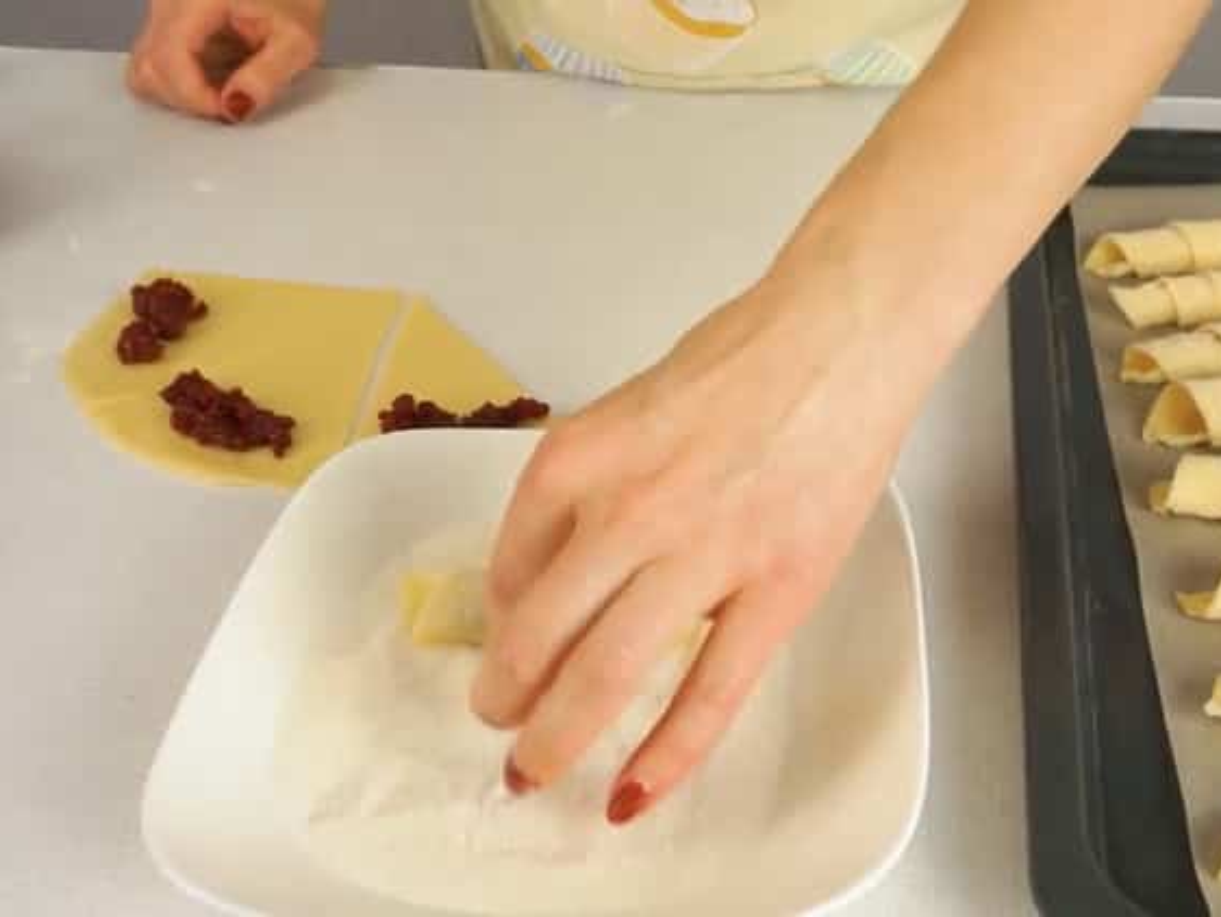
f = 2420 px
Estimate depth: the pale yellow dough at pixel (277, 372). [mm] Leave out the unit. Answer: 866
